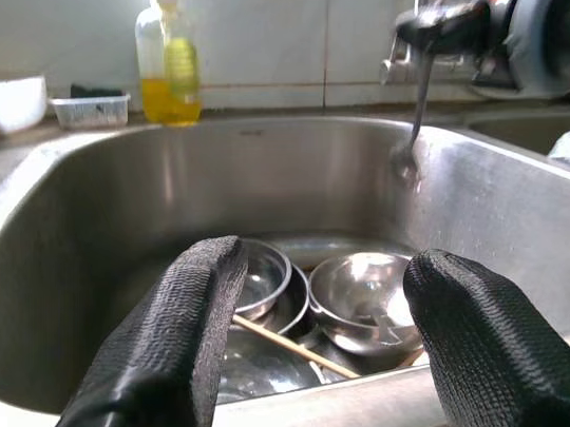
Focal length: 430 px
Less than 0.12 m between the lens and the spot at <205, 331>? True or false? true
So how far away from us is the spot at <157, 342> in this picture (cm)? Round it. 6
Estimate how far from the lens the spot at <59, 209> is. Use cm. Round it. 37
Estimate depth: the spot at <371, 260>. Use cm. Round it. 52
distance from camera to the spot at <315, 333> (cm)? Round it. 47
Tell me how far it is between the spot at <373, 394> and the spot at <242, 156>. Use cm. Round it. 48
